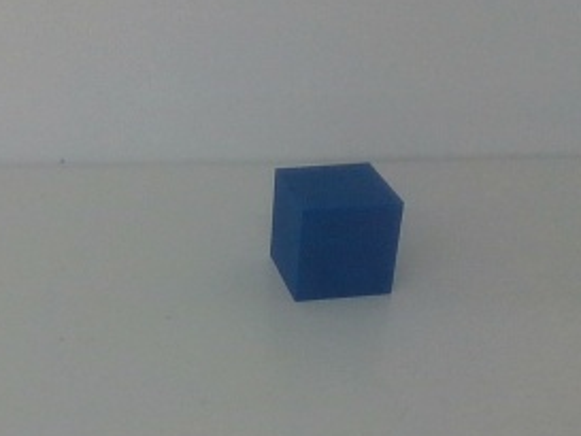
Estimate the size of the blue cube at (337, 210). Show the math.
Physical span ≈ 7.0 cm
Edge pixels: (337, 164), (337, 298)
Apparent span = 298 - 164 = 134 px
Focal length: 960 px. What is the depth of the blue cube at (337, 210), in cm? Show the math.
Depth = focal length · physical span / apparent span = 960 · 7.0 / 134 = 50.1 cm
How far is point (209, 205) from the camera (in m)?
0.583
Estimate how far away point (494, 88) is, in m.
0.617
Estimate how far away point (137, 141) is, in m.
0.623
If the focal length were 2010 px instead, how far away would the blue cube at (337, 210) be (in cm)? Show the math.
Depth = focal length · physical span / apparent span = 2010 · 7.0 / 134 = 105.0 cm
